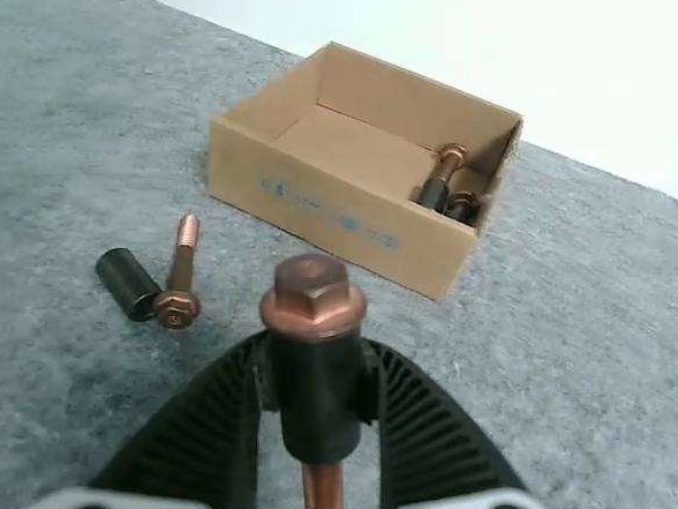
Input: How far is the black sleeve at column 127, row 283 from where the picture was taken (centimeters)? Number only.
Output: 23.5
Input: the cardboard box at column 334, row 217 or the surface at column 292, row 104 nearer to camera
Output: cardboard box at column 334, row 217
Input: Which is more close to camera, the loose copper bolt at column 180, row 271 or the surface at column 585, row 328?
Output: loose copper bolt at column 180, row 271
